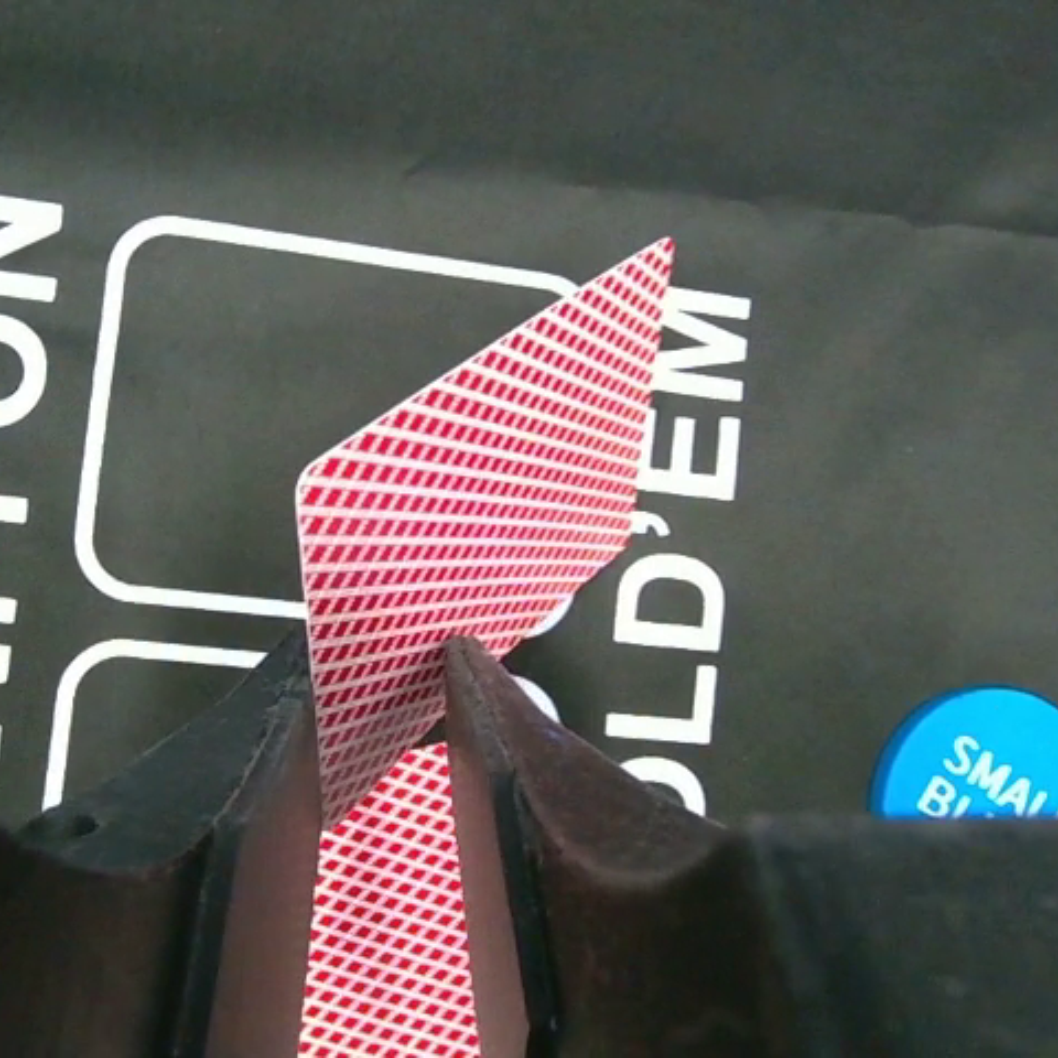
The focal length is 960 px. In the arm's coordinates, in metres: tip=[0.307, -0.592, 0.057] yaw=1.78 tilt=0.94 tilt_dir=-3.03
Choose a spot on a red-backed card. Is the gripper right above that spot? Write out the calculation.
Red-backed card: at (486, 497)
Where the gripper would land: (384, 651)
Error right in the picture ≈ 0.013 m
Error up in the picture ≈ 0.023 m
Picture right, in the arm's axes = (cos(yaw), sin(yaw)) = (cos(1.78), sin(1.78)) = (-0.208, 0.978)
Picture up, in the arm's axes = (-sin(yaw), cos(yaw)) = (-0.978, -0.208)
Move = error right × picture right + error up × picture up = 0.013 × (-0.208, 0.978) + 0.023 × (-0.978, -0.208) = (-0.025, 0.008) m
Goal = tip + move = (0.307, -0.592) + (-0.025, 0.008) = (0.282, -0.584) m
Length of the move = √((-0.025)² + 0.008²) = 0.026 m
Lined up (within 0.02 m)? 0.026 ≥ 0.02, so no
